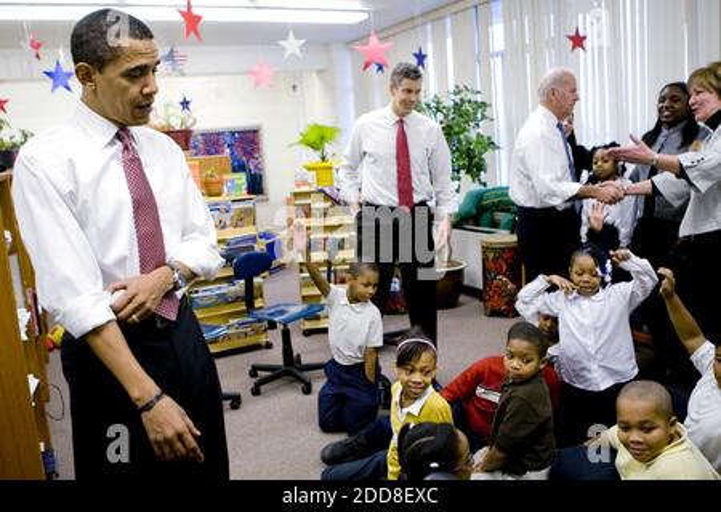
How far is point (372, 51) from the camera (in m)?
4.367
